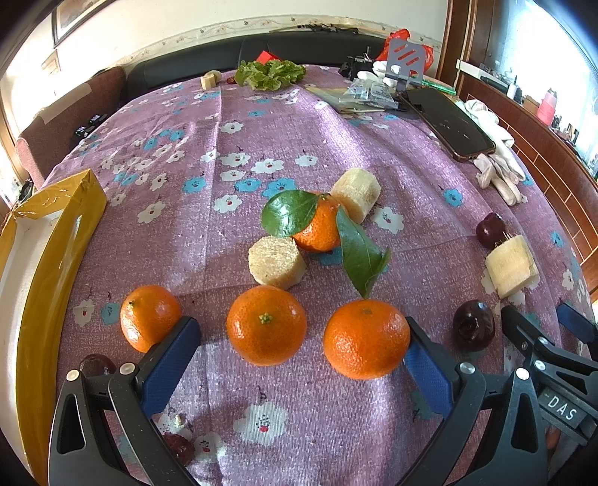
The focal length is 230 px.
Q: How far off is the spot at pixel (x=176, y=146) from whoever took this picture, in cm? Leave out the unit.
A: 21.5
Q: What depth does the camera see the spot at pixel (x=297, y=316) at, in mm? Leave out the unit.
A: 93
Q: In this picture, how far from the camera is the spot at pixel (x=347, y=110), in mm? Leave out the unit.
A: 256
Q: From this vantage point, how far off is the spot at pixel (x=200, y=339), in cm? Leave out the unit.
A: 10.7
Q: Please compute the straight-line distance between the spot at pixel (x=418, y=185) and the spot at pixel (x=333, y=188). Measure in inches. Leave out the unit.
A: 3.3
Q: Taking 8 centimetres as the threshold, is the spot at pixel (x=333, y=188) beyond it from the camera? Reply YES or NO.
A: YES
